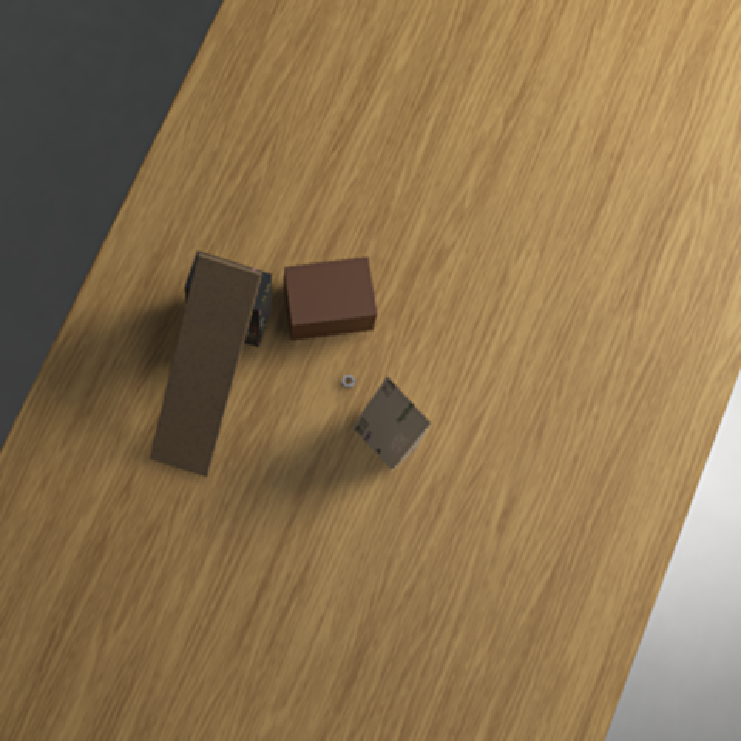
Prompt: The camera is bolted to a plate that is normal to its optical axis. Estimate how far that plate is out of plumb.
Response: 75 deg

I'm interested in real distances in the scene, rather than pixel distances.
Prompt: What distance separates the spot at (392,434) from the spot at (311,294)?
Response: 5 inches

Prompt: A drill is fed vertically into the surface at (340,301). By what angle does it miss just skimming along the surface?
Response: 90 deg

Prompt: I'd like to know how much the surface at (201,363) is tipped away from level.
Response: 43 deg

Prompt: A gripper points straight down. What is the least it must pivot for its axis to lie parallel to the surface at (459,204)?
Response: 90 deg

